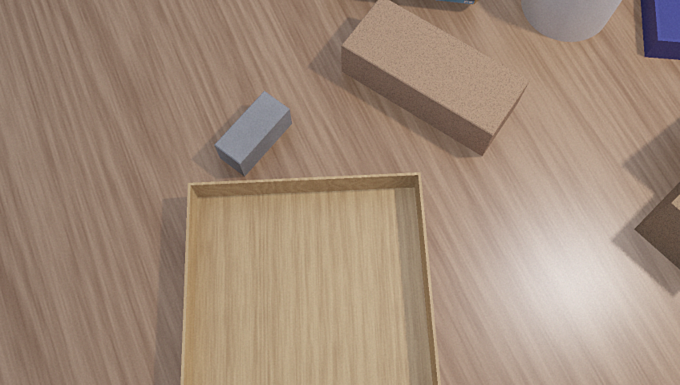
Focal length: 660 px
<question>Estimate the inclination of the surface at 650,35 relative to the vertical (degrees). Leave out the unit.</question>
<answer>0</answer>
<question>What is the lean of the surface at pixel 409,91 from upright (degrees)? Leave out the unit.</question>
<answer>1</answer>
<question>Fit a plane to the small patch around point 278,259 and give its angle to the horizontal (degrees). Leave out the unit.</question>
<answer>0</answer>
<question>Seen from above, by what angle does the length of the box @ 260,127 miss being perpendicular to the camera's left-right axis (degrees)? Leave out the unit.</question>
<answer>39</answer>
